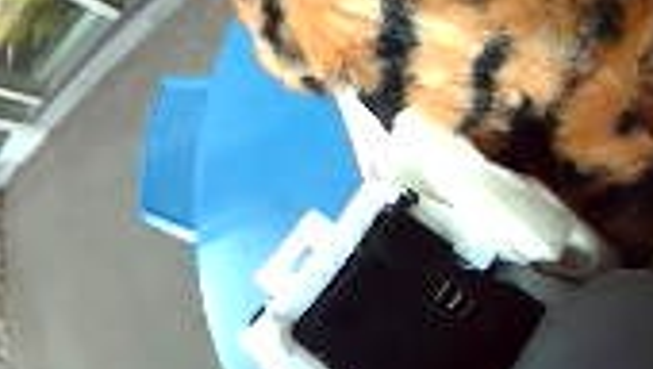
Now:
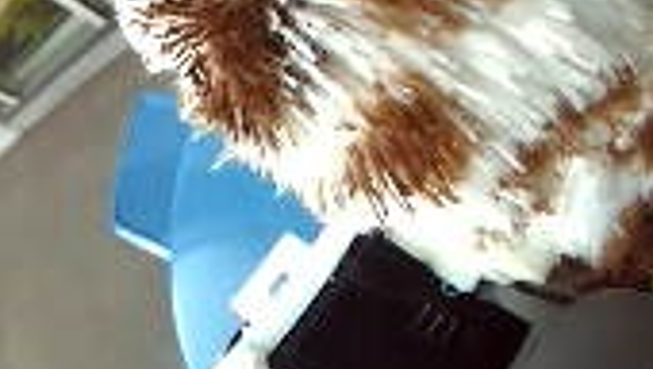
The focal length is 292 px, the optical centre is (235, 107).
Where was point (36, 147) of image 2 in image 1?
[64, 144]
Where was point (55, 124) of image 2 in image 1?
[81, 120]
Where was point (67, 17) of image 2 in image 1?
[82, 13]
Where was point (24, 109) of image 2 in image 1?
[49, 108]
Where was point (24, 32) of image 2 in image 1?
[42, 33]
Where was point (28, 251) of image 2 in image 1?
[64, 246]
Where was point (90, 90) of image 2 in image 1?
[112, 83]
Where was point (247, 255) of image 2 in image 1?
[272, 232]
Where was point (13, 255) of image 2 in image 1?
[49, 251]
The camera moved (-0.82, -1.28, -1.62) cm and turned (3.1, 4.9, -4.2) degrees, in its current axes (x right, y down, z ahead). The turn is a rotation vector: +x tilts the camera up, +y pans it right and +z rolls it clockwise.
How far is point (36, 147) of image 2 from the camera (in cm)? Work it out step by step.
Match in image 1: (64, 144)
Lens distortion: too large to triangulate
Depth ~ 204.8 cm
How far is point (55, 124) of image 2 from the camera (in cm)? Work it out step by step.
Match in image 1: (81, 120)
Lens distortion: too large to triangulate
Depth ~ 199.2 cm
